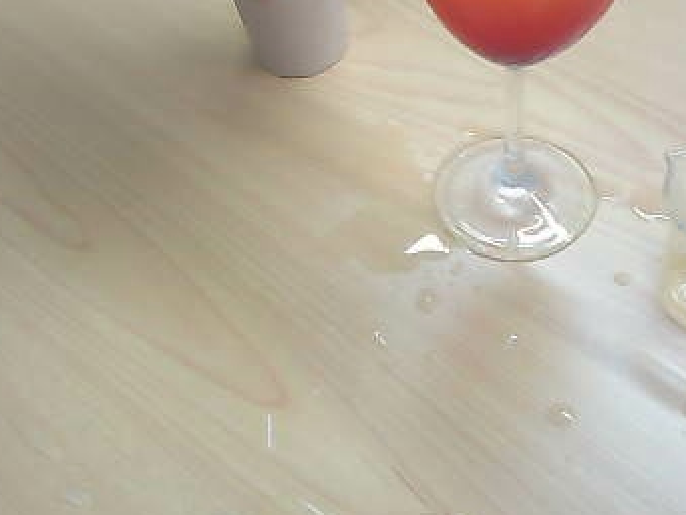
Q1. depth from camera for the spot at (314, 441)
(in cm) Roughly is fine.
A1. Roughly 38 cm.

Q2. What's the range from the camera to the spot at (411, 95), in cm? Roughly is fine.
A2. Roughly 48 cm.

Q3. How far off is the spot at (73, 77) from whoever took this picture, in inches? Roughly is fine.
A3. Roughly 21 in.

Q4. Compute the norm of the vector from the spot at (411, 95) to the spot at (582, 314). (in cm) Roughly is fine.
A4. Roughly 16 cm.

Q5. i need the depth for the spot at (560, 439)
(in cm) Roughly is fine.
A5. Roughly 36 cm.

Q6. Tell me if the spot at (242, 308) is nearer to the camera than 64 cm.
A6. Yes.

